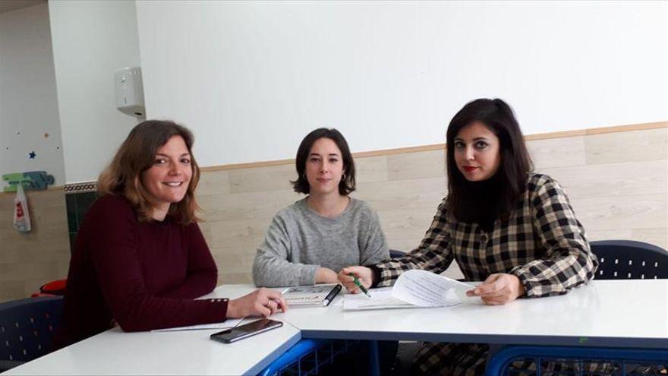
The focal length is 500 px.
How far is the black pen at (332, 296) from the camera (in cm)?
151.0
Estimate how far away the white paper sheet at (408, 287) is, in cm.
134.6
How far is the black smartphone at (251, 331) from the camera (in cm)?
119.5
